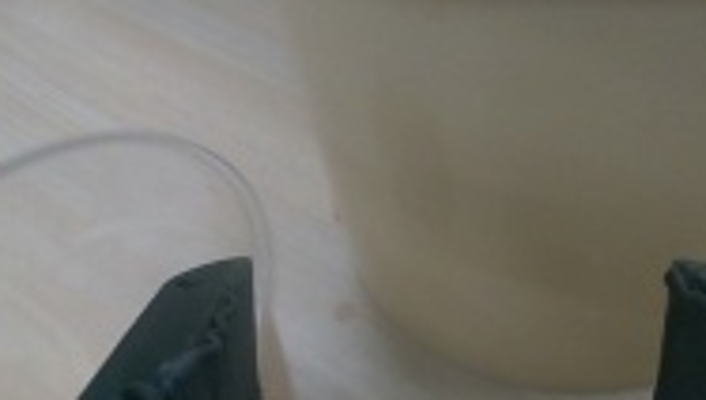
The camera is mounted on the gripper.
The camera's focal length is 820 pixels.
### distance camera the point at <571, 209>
Approx. 154 millimeters

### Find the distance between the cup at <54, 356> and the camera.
Approx. 237 millimeters

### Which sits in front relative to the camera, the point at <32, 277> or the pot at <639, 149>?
The pot at <639, 149>

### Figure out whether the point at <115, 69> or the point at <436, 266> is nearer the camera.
The point at <436, 266>

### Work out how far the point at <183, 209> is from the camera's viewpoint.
Approx. 268 millimeters

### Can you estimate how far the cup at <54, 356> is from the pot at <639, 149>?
Approx. 176 millimeters

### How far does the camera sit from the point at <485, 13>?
Approx. 121 millimeters

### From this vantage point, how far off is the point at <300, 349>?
Approx. 229 millimeters

